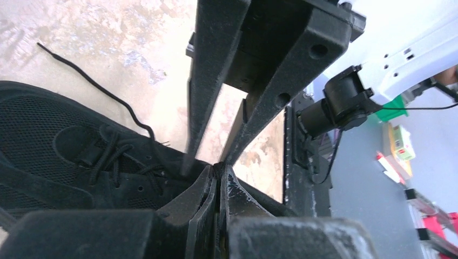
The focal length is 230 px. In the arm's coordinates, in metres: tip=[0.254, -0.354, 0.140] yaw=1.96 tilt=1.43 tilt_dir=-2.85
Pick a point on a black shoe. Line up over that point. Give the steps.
Black shoe: at (80, 164)
Where the gripper would land: (152, 211)
Error right in the image: about -0.076 m
Error up in the image: about 0.005 m
Image right, in the arm's axes = (cos(yaw), sin(yaw)) = (cos(1.96), sin(1.96)) = (-0.379, 0.925)
Image up, in the arm's axes = (-sin(yaw), cos(yaw)) = (-0.925, -0.379)
Move = error right * image right + error up * image up = -0.076 * (-0.379, 0.925) + 0.005 * (-0.925, -0.379) = (0.024, -0.072) m
Target = tip + move = (0.254, -0.354) + (0.024, -0.072) = (0.278, -0.426) m
Distance to move = sqrt(0.024^2 + (-0.072)^2) = 0.076 m
Lined up before the move (within 0.02 m)? 0.076 >= 0.02, so no
